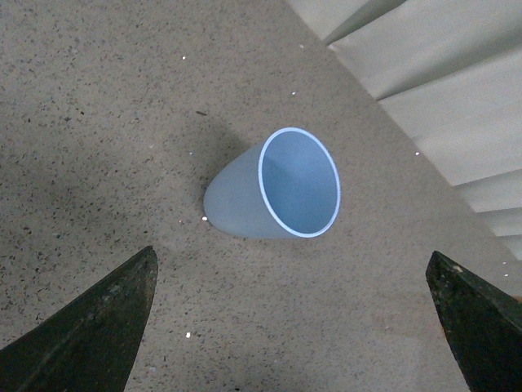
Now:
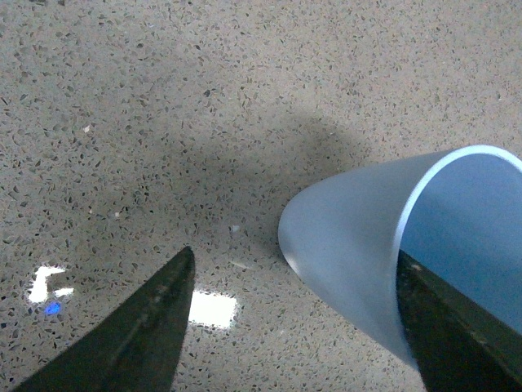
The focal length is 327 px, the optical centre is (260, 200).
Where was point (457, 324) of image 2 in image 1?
on the gripper
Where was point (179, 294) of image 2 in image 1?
on the gripper
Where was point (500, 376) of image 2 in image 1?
on the gripper
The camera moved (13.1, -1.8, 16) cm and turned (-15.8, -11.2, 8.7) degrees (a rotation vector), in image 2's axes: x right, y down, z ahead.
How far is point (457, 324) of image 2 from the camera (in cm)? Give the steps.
Same point in image 1: it moves with the camera, so can't triangulate
Depth ≈ 7.1 cm
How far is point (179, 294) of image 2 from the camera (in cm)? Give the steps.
Same point in image 1: it moves with the camera, so can't triangulate
Depth ≈ 8.9 cm
